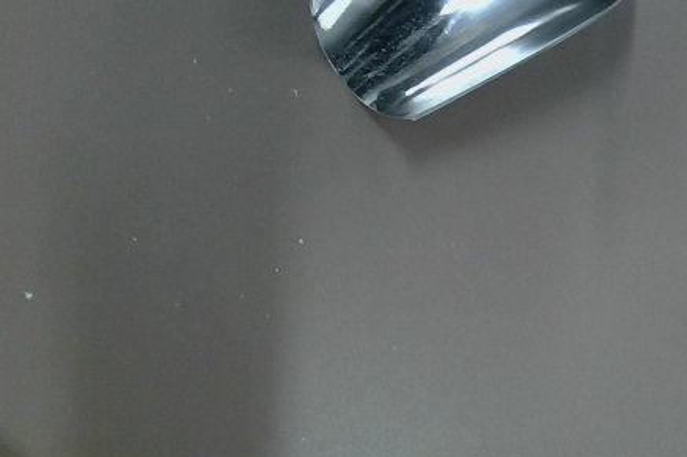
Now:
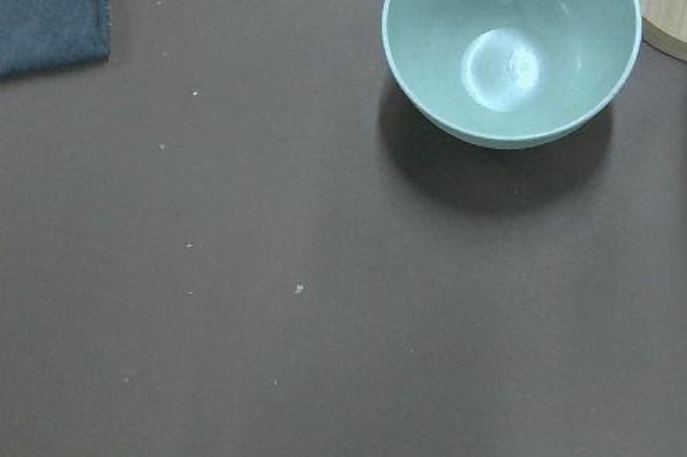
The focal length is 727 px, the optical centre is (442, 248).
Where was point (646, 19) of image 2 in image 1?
out of view
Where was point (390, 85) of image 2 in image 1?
out of view
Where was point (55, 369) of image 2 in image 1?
out of view
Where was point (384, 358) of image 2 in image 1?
out of view
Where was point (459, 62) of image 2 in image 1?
out of view
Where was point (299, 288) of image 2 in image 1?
out of view
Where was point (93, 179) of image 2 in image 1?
out of view
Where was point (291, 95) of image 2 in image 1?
out of view
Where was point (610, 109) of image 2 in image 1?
out of view
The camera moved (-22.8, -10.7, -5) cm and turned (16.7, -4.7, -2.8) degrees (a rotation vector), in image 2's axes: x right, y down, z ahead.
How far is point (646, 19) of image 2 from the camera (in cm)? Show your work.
Match in image 1: out of view, so can't triangulate
Depth ≈ 42.3 cm
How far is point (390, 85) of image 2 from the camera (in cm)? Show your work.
Match in image 1: out of view, so can't triangulate
Depth ≈ 43.3 cm
